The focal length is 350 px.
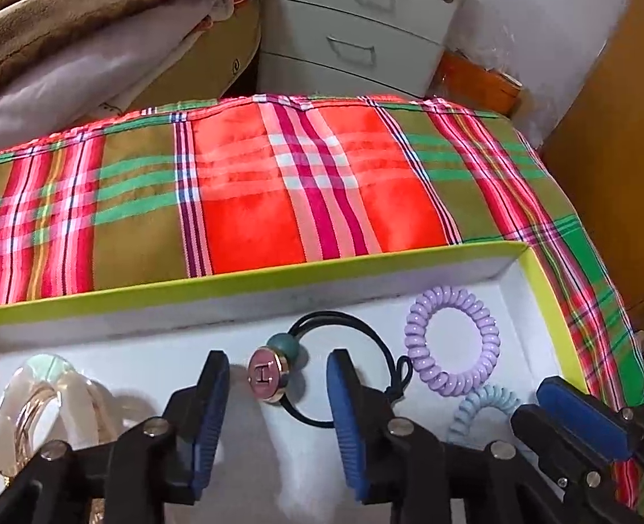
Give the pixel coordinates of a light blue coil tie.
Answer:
[481, 405]

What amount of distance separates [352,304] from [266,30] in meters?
0.726

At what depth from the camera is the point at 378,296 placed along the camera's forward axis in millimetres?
153

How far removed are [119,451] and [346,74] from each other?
2.621 ft

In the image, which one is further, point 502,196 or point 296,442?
point 502,196

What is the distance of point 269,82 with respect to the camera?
75.5cm

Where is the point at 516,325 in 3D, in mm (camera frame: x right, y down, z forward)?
(107, 34, 169)

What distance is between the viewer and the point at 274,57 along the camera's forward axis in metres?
0.696

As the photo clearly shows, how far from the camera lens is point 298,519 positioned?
10.3 cm

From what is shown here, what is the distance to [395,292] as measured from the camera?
0.155m

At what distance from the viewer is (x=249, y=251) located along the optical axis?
0.488 feet

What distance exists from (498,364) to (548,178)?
197mm

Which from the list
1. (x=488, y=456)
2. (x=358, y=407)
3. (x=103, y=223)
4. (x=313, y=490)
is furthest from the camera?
(x=103, y=223)

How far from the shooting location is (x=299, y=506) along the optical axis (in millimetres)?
106

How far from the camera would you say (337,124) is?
20.6 centimetres

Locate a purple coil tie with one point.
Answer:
(452, 348)

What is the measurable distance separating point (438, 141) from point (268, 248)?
15.6 centimetres

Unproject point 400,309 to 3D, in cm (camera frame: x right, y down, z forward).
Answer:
(3.6, 2.1, 15.7)

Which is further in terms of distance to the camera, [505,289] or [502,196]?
[502,196]

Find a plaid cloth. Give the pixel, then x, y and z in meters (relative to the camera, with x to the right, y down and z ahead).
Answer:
(282, 185), at (-0.019, -0.037, 0.167)
